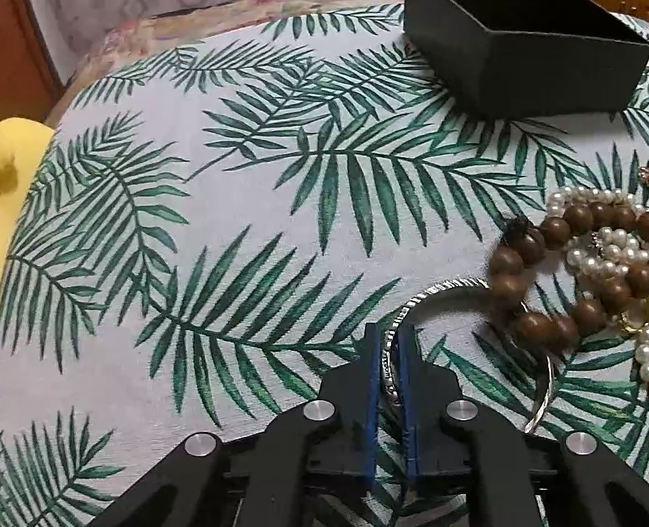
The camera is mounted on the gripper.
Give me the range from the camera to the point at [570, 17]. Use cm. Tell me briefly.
Estimated at 19.9 centimetres.

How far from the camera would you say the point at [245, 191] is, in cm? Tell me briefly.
I'd say 17.6 centimetres.

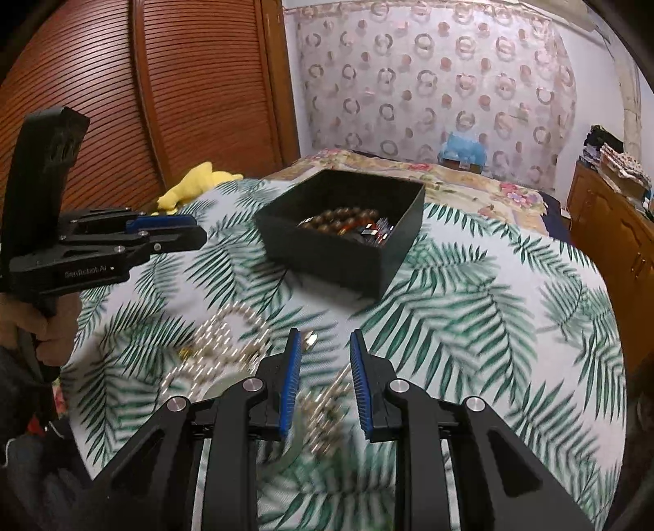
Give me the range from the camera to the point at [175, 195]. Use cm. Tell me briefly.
Estimated at 62.6 centimetres.

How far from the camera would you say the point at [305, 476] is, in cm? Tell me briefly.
I'd say 11.2 centimetres.

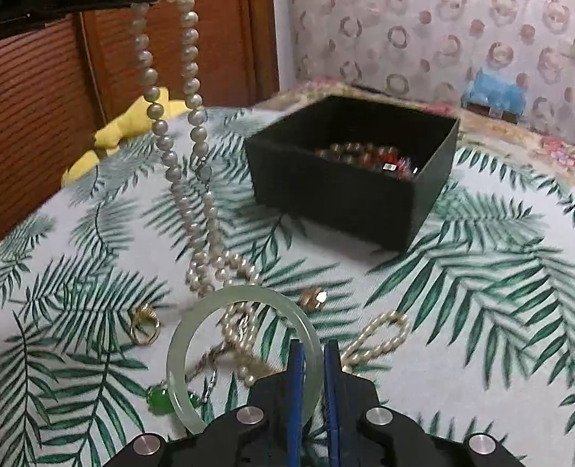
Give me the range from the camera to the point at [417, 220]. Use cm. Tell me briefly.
Estimated at 19.8 centimetres.

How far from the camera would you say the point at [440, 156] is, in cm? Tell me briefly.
I'd say 20.5 centimetres.

